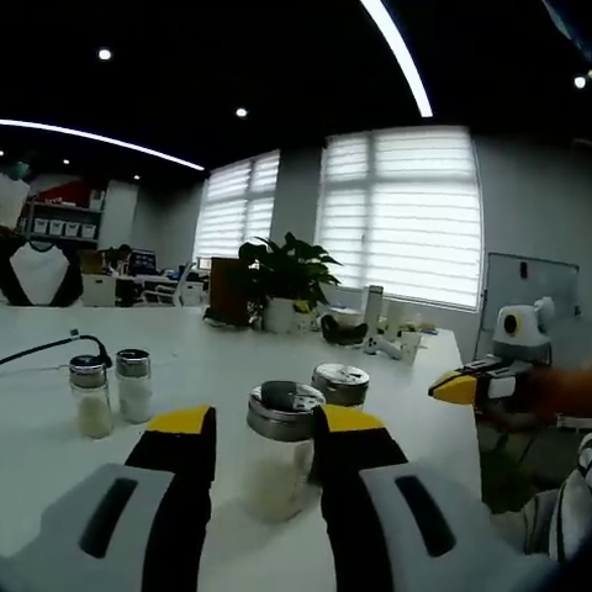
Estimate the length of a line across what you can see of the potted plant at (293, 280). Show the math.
Actual size ≈ 30.5 cm
Edges: (246, 290), (330, 273)
Apparent size = √((330 - 246)² + (290 - 273)²) = 86 px
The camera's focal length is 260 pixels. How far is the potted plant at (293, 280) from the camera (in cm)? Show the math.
Depth = focal length · actual size / apparent size = 260 · 30.5 / 86 = 92.2 cm
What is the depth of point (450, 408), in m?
0.365
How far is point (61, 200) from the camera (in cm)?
338.0
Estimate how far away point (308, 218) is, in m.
2.752
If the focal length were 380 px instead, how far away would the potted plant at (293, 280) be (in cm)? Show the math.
Depth = focal length · actual size / apparent size = 380 · 30.5 / 86 = 134.8 cm
